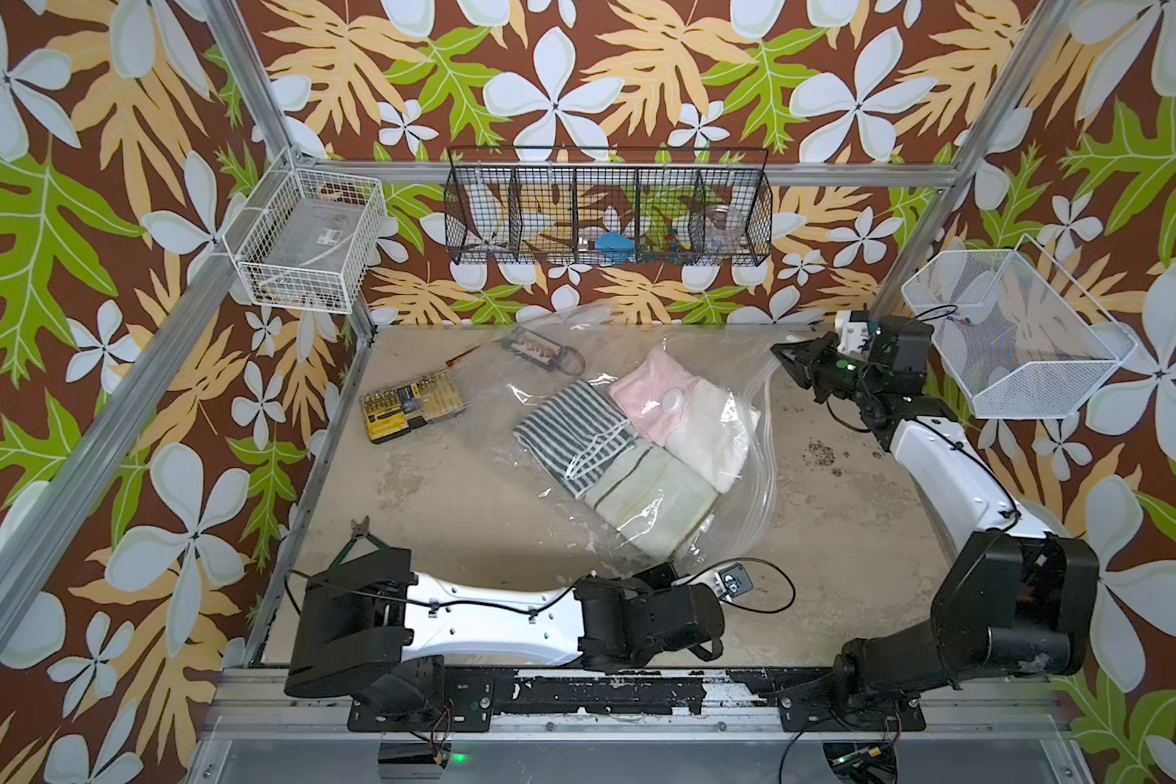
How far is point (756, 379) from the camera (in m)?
0.820
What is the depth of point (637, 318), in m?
1.257
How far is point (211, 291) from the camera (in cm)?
71.6
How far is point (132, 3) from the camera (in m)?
0.629
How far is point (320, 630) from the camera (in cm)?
45.0
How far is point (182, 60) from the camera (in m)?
0.707
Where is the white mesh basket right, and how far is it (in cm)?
(1020, 340), 82.8 cm
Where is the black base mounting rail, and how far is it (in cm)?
(469, 700), 75.8 cm
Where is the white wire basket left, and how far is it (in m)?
(299, 233), 0.890 m
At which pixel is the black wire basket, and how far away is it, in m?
(515, 206), 0.985 m
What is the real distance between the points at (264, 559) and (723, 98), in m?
1.086
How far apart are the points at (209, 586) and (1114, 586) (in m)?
1.225
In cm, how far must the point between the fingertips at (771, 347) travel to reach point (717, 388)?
12.3
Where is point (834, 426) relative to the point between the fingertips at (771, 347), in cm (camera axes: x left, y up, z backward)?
-4.8, -11.7, 11.7
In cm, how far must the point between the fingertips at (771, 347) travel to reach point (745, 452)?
17.4
